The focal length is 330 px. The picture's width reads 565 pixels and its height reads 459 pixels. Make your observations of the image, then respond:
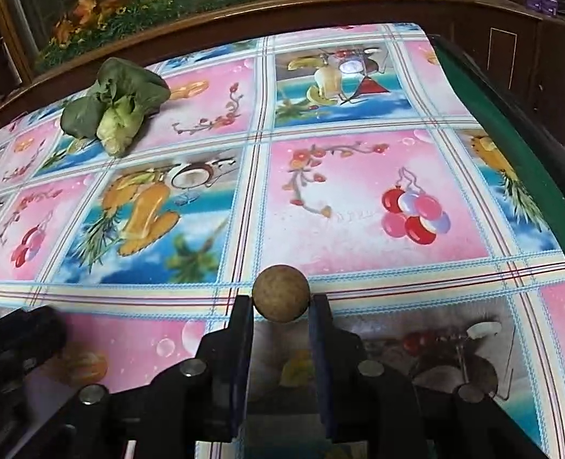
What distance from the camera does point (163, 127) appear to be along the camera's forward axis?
0.301m

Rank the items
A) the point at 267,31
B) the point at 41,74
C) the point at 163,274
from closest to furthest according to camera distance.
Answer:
the point at 163,274 < the point at 267,31 < the point at 41,74

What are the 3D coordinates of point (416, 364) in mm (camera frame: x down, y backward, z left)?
(55, -120, -54)

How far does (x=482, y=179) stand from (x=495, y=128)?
0.077 metres

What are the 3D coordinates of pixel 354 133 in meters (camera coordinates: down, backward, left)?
(-0.072, -0.239, -0.054)

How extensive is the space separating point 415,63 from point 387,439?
0.332 meters

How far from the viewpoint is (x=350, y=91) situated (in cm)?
28.4

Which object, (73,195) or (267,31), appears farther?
(267,31)

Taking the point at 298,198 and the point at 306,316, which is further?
the point at 298,198

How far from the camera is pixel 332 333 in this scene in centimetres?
9.2

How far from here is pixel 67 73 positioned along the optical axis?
983mm

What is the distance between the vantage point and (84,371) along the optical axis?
0.447 ft

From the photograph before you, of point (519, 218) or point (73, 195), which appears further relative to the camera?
point (73, 195)

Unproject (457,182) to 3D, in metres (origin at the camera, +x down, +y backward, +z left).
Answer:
(-0.029, -0.187, -0.110)

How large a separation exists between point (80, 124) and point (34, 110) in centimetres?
124.0

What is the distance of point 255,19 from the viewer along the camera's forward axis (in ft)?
2.917

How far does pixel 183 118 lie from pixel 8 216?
0.213 metres

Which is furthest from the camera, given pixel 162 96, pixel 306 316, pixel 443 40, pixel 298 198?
pixel 443 40

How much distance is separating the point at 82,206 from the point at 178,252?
11.7cm

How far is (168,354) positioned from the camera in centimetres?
14.0

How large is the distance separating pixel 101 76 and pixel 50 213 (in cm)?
14.1

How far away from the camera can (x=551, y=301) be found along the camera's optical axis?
12.0 cm

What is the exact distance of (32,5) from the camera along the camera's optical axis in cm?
82.5
